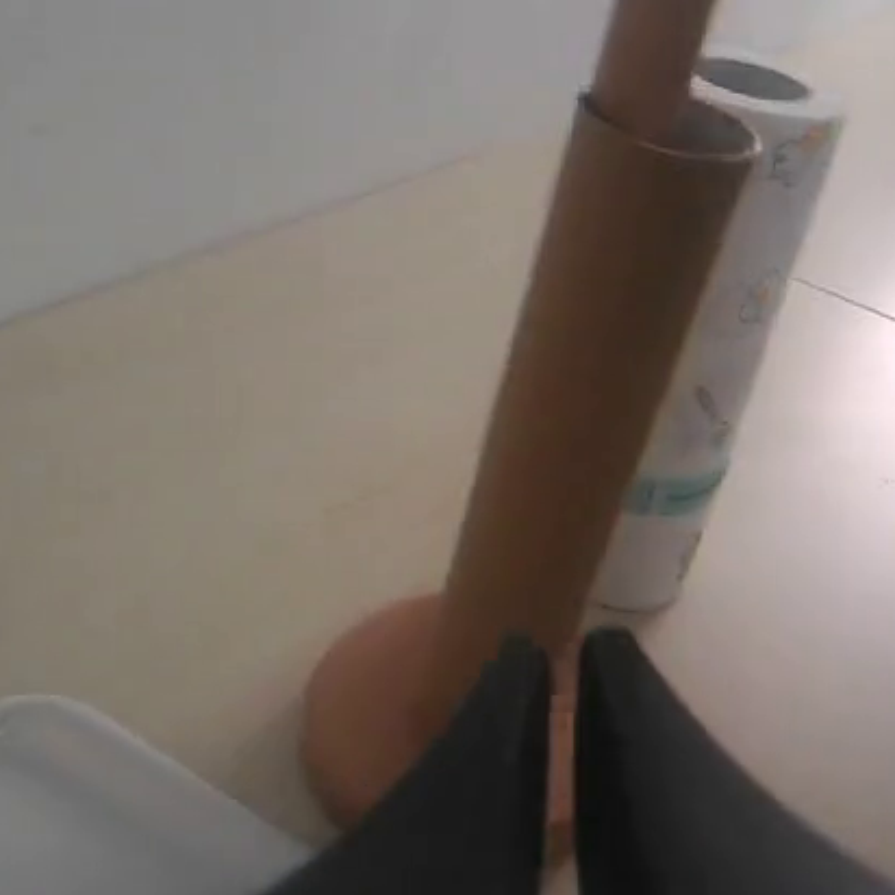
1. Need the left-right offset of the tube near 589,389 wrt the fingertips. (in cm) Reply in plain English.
To line the gripper up with the tube near 589,389, it needs to move 0.6 cm to the right.
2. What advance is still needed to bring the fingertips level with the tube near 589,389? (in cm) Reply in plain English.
Measured along the approach axis, the fingertips are short of the tube near 589,389 by 19.4 cm.
